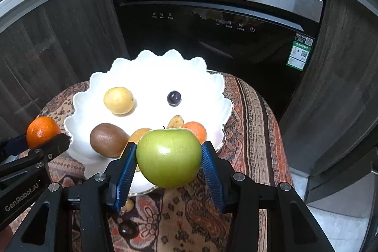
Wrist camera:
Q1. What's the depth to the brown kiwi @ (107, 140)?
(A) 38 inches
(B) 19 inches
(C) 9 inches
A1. C

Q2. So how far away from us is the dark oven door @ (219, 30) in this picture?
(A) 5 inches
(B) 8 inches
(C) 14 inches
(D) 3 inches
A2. C

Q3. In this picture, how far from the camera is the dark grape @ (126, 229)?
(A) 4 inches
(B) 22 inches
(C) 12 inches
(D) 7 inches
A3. D

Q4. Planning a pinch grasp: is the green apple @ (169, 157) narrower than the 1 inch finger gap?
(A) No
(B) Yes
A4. A

